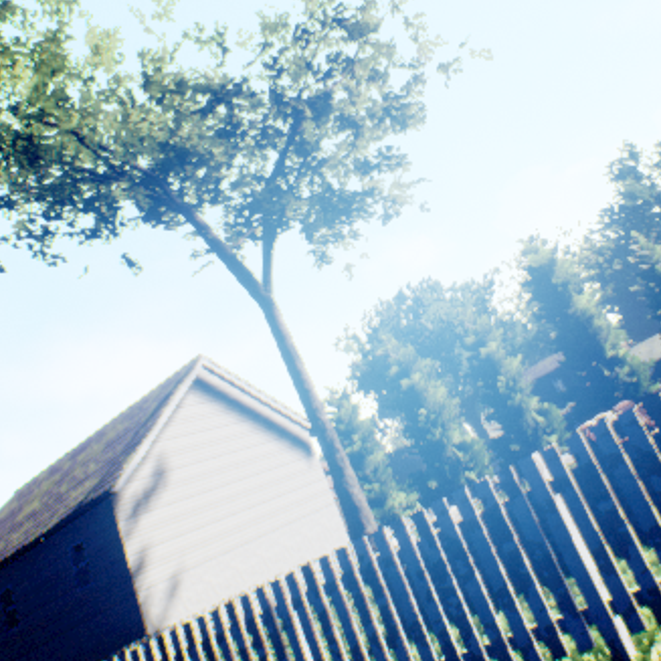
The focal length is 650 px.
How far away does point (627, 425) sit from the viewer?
4.14 meters

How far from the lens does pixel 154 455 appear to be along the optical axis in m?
27.0

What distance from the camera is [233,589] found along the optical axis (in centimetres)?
2676

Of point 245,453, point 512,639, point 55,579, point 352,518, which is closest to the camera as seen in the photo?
point 512,639

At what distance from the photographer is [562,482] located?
445 centimetres

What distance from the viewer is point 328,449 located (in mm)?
18827

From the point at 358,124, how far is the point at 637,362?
2029cm

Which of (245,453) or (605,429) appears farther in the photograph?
(245,453)

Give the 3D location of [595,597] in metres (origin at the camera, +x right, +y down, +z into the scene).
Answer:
(1.77, 1.73, 4.37)

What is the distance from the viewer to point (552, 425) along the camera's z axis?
117 feet

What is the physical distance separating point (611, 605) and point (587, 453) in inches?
37.9

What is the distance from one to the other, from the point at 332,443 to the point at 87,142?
37.5 ft

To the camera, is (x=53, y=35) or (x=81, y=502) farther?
(x=81, y=502)

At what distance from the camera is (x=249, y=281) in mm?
20693

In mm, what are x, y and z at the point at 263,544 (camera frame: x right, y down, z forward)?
(-2323, 8239, 28510)

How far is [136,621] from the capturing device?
24.4 metres

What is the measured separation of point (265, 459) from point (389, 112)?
1698cm

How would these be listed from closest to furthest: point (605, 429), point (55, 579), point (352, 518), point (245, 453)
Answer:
point (605, 429), point (352, 518), point (55, 579), point (245, 453)

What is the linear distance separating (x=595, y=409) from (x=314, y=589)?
2925cm

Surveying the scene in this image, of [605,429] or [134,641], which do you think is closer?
[605,429]

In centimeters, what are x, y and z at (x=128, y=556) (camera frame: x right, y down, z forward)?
(-638, 721, 2468)

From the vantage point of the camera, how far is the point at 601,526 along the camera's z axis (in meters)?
7.31

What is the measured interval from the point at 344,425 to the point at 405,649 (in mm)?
37611
